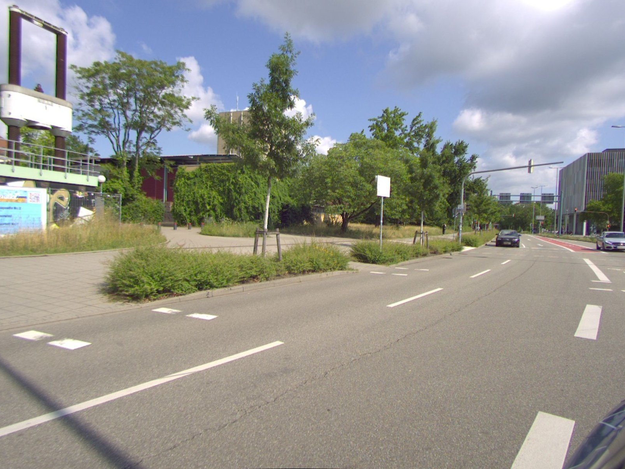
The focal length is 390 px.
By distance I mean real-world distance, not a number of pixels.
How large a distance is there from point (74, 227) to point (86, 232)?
1.48 ft

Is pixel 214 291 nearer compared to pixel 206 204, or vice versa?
pixel 214 291

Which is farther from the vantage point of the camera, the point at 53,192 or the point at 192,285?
the point at 53,192

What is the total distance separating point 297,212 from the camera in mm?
37357

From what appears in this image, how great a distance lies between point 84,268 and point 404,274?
885 cm

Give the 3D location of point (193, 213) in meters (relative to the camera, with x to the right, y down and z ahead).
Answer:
(-11.15, -1.86, 36.06)

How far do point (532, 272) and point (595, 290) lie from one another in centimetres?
363

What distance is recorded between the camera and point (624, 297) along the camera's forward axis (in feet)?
29.0

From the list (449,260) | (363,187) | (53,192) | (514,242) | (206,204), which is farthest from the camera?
(206,204)

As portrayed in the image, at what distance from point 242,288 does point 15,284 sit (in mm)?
4446

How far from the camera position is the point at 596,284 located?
428 inches

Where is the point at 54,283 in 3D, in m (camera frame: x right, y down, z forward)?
(-5.30, 0.96, 7.81)

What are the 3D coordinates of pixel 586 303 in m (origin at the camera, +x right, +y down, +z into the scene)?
(5.49, 1.33, 8.00)

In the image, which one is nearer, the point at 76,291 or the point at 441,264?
the point at 76,291

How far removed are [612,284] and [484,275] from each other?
127 inches

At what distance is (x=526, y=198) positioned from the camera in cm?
6858

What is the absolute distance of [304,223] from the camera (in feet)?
123

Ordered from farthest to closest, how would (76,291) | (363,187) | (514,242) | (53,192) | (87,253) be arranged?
(514,242) → (363,187) → (53,192) → (87,253) → (76,291)

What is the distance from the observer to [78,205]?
52.0ft

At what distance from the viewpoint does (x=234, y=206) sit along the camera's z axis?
34.3 meters

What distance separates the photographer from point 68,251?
11.8 metres

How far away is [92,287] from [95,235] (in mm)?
6926

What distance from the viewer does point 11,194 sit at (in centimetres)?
1280
